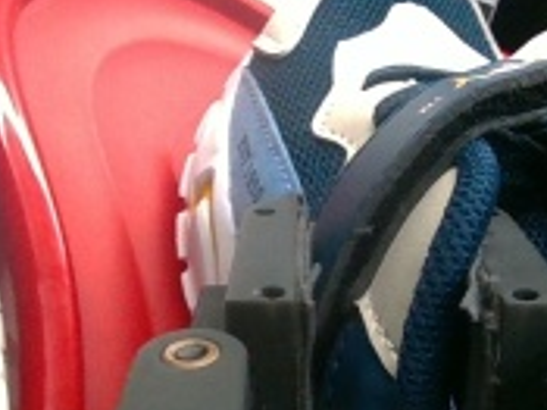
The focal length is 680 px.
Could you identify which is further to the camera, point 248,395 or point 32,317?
point 32,317

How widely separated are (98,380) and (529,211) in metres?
0.104

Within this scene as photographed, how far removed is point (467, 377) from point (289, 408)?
2.4 centimetres

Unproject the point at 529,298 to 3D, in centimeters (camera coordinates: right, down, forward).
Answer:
(3.2, 1.2, 8.1)

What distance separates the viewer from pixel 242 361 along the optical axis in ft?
0.247

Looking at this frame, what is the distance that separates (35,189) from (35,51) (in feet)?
0.160

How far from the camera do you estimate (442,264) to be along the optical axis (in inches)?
3.52

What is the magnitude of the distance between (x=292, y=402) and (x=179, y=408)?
0.068ft

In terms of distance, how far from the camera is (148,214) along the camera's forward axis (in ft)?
0.639

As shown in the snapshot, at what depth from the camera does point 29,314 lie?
0.161 meters

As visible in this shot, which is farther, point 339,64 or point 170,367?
point 339,64

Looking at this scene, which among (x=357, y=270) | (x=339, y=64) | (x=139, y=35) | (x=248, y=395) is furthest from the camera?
(x=139, y=35)

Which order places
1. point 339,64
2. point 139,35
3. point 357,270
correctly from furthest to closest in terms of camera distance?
point 139,35 > point 339,64 > point 357,270

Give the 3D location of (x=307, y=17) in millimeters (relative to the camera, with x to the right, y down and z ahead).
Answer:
(9, -46, 171)

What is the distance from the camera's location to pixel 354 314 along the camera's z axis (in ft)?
0.308

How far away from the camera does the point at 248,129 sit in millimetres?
154

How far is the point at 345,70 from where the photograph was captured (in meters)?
0.155

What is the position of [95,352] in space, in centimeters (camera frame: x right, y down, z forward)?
(-4.2, 3.5, 16.2)

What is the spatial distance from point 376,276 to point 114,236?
0.103 m

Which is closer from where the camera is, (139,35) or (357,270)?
(357,270)

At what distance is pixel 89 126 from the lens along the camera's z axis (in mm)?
200

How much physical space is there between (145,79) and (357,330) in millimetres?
153

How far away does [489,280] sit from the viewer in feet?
0.277
